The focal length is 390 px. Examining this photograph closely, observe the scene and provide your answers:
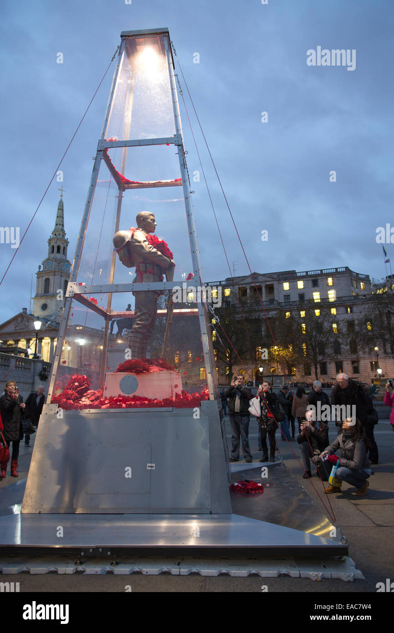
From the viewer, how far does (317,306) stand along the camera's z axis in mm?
59125

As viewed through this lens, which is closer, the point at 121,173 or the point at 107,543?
the point at 107,543

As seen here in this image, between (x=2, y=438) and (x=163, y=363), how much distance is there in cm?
364

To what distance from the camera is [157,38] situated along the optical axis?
6.29 meters

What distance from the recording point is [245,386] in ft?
30.3

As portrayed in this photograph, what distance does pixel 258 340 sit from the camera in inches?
1885

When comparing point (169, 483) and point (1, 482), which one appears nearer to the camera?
point (169, 483)

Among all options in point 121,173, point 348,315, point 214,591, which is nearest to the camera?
point 214,591

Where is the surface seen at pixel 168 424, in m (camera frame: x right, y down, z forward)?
(-0.33, 1.23, 4.38)

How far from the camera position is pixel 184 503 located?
4121mm

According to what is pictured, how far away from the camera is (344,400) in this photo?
21.2 feet

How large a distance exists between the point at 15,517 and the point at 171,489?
1.68 meters

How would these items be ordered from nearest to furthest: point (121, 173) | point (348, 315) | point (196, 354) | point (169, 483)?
point (169, 483) → point (196, 354) → point (121, 173) → point (348, 315)

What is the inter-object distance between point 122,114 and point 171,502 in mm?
5770

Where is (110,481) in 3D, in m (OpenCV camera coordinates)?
(-0.96, 1.82, 4.26)

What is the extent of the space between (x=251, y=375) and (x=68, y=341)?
5543 centimetres

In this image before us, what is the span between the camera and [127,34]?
6281mm

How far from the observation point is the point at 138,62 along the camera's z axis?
643cm

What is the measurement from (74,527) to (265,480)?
10.3 ft

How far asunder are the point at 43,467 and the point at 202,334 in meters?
2.46

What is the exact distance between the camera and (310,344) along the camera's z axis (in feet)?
175

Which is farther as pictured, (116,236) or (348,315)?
(348,315)

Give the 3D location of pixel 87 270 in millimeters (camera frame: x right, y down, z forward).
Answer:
(-1589, -661, 5570)
